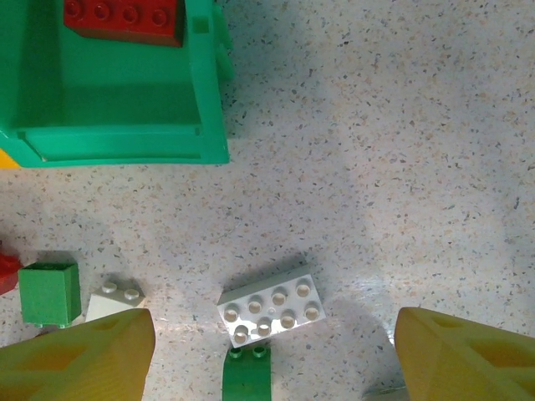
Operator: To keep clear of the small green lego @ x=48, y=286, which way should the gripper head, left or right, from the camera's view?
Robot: right
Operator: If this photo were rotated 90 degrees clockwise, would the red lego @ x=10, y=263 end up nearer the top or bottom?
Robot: top
